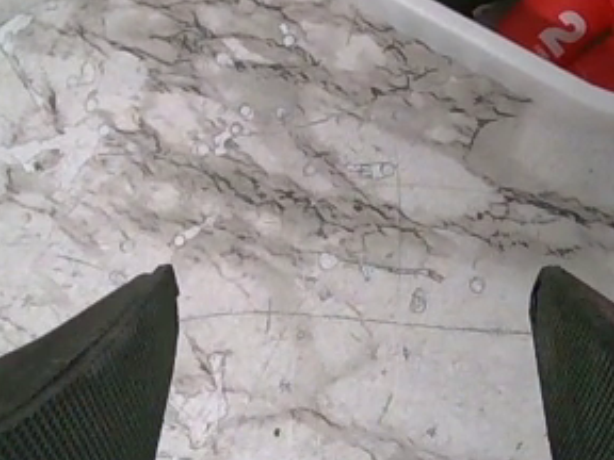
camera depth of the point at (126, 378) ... 0.120 metres
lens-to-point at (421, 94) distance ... 0.312 metres
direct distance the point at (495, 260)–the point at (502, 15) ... 0.088 metres
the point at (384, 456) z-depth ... 0.297 metres
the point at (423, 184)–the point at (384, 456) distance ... 0.099 metres
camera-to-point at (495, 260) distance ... 0.299 metres
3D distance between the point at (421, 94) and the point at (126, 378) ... 0.216 metres
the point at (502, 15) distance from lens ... 0.291 metres
